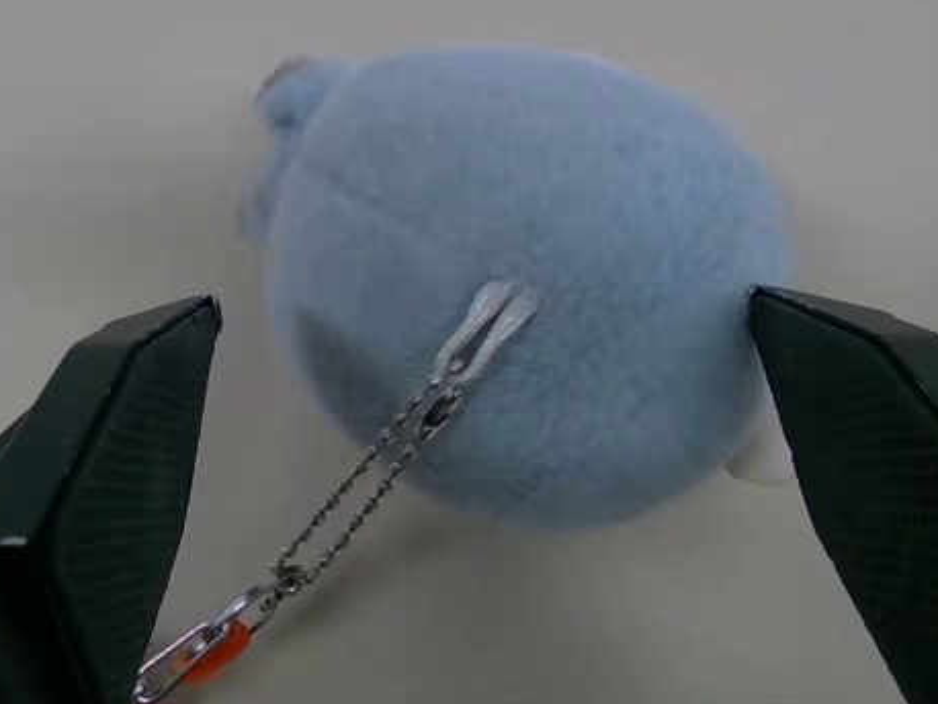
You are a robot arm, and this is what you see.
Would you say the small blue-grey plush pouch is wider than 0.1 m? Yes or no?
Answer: no
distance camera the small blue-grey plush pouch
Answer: 0.097 m
